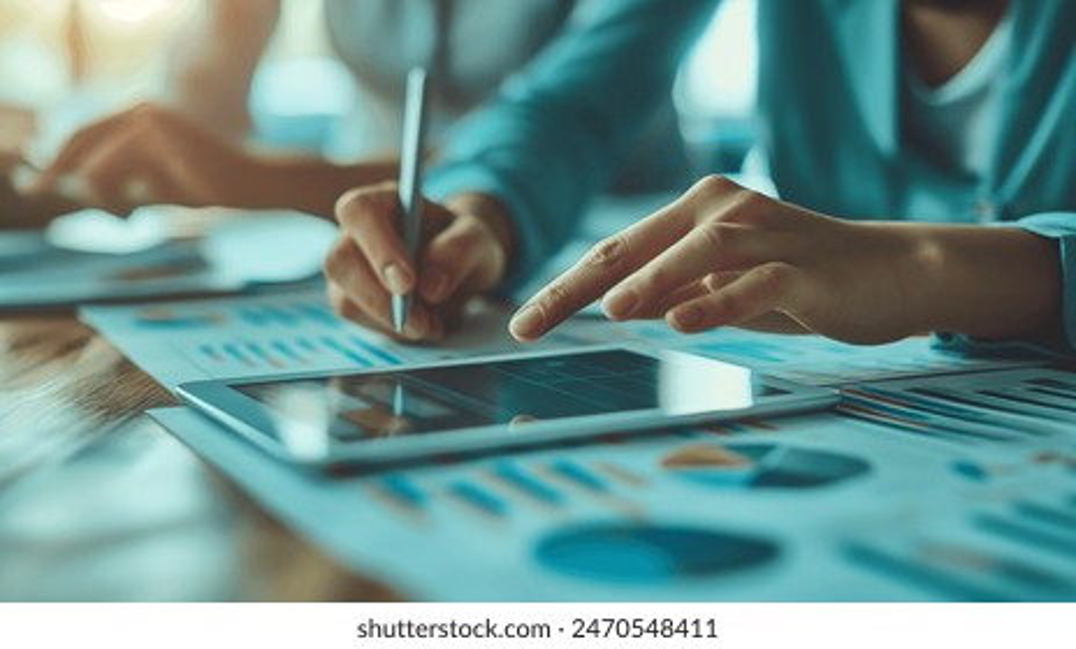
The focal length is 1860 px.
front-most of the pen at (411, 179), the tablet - The tablet
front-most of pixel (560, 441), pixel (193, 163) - Pixel (560, 441)
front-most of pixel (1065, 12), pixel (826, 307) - Pixel (826, 307)
